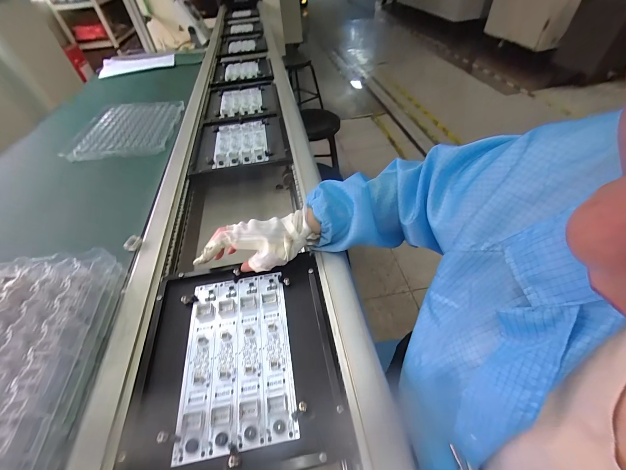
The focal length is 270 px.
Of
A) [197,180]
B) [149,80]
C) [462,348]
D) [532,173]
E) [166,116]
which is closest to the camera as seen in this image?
[532,173]

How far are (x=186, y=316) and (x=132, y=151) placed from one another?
19.90 inches

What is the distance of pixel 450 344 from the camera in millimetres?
261

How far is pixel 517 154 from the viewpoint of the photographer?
25.3 centimetres

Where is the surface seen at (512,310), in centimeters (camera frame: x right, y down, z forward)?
(14.8, 5.6, 20.3)

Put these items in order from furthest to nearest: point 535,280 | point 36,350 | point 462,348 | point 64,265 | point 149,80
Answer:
point 149,80, point 64,265, point 36,350, point 462,348, point 535,280

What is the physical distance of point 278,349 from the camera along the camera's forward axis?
34.3cm

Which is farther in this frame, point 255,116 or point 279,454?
point 255,116

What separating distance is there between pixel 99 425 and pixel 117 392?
33 millimetres

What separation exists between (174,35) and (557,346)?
8.300 ft

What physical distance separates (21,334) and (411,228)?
1.610 feet

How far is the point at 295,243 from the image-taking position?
392mm

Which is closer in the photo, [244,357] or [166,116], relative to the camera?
[244,357]

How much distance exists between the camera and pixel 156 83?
1.29 metres

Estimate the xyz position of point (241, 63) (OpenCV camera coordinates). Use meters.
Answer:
(-0.303, -0.727, 1.160)

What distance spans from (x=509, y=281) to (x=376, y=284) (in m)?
1.01

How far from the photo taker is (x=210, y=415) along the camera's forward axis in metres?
0.30

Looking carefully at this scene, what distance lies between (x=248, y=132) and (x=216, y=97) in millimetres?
308

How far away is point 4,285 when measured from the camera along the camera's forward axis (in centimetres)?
33.8

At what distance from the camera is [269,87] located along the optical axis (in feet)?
3.08

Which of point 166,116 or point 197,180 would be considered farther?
point 166,116

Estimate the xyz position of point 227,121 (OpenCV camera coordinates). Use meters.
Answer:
(-0.238, -0.316, 0.765)

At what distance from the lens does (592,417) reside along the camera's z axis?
0.558 feet
